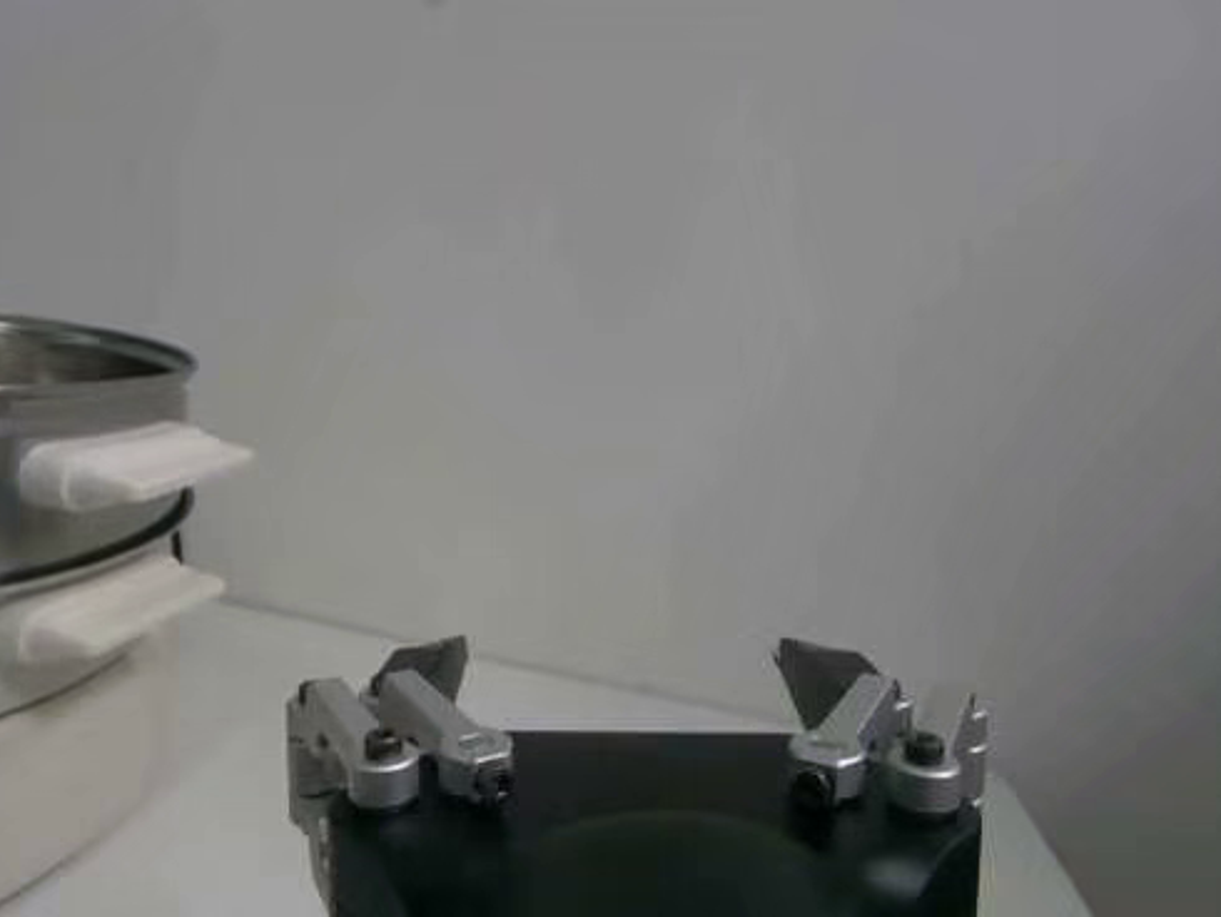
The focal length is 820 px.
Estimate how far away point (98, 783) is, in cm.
36.4
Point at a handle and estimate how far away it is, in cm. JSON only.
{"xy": [133, 467], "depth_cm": 30.3}
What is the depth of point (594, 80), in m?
0.548
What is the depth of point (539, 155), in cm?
56.3
